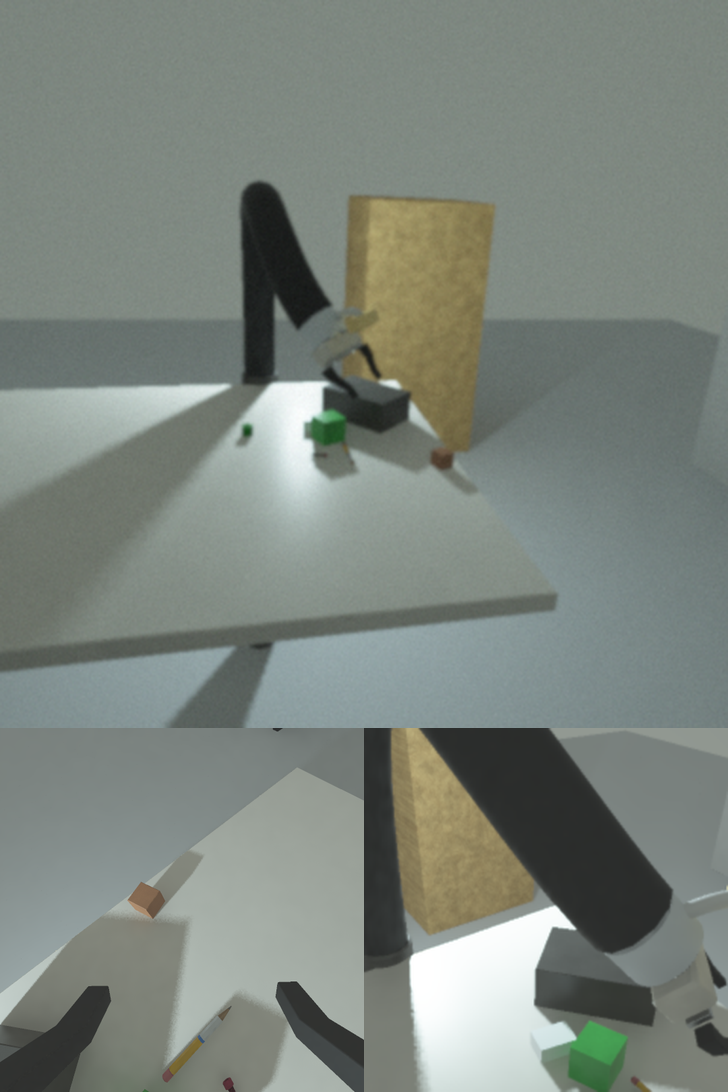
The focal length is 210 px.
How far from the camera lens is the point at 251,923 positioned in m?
0.265

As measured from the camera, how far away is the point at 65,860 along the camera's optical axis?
58.41 inches

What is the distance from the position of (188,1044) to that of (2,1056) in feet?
0.530

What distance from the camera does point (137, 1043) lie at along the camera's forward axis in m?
0.233

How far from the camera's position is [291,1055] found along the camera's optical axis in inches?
8.03

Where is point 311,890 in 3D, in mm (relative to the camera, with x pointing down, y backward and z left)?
(-26, -270, -172)

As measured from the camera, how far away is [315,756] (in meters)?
1.543

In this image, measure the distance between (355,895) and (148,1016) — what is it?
0.971 feet

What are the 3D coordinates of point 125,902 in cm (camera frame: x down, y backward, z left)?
(-1.1, -30.8, 8.0)

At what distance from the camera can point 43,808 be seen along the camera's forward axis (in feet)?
5.745

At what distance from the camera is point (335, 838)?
0.974 feet

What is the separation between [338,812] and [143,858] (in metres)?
1.192

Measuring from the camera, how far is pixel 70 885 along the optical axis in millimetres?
1388

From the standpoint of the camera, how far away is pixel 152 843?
142.9 centimetres

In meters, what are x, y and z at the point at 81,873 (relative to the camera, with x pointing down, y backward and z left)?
(-0.237, -1.415, 0.642)

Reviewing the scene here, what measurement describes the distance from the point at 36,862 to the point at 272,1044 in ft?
5.765

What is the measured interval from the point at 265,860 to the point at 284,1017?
0.206 m
